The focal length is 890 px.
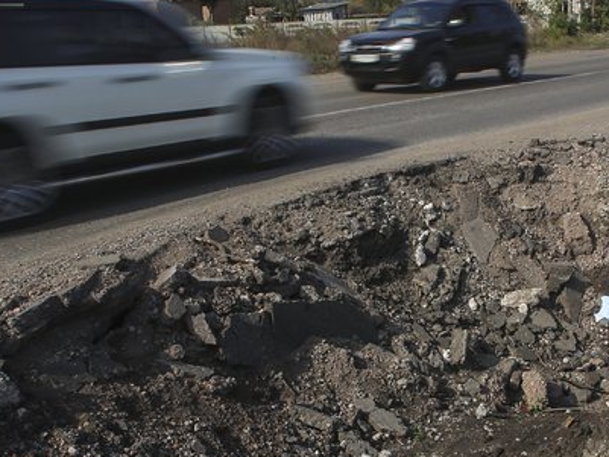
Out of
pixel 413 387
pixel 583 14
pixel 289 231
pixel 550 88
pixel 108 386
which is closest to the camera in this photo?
pixel 108 386

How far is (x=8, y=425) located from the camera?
3984mm

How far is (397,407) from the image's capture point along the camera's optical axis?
17.1 ft

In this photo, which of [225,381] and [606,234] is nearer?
[225,381]

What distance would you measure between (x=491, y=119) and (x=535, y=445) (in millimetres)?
7921

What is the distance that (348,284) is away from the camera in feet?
20.8

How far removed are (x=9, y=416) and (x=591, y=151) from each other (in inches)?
259

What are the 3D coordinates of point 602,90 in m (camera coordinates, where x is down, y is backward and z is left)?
(-2.53, -16.49, -5.47)

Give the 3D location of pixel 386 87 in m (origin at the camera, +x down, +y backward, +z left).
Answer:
(-2.66, -17.09, -1.56)

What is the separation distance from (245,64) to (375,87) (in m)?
8.08

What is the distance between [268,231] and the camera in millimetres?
6681

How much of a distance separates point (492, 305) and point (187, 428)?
3.08m

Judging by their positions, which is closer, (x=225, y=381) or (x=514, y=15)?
(x=225, y=381)

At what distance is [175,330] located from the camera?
16.5 feet

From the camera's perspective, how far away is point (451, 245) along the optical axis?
7.13 metres

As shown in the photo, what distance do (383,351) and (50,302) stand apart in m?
2.06

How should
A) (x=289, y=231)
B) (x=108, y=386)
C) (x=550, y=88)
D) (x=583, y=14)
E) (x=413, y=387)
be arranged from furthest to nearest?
(x=583, y=14), (x=550, y=88), (x=289, y=231), (x=413, y=387), (x=108, y=386)

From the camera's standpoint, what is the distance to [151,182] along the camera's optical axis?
342 inches

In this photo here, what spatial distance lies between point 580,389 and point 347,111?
26.6 ft

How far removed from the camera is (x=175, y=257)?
578 centimetres

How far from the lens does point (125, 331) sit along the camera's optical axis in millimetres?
4900

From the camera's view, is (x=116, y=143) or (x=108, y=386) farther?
(x=116, y=143)

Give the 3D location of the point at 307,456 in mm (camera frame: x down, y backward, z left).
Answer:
(1185, -4595, -16)
